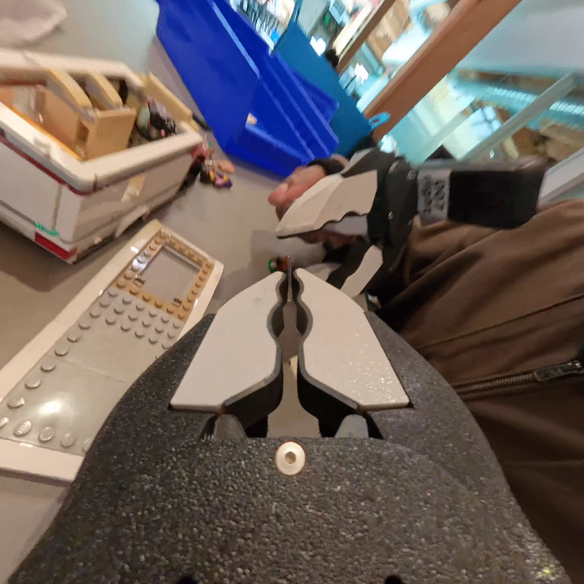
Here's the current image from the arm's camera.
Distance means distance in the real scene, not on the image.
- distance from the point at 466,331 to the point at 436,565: 11.4 inches
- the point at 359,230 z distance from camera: 8.2 inches
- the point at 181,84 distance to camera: 14.4 inches
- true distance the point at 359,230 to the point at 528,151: 223.0 inches
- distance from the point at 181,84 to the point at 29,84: 12.9 inches
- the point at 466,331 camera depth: 10.7 inches
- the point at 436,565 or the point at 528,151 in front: the point at 436,565
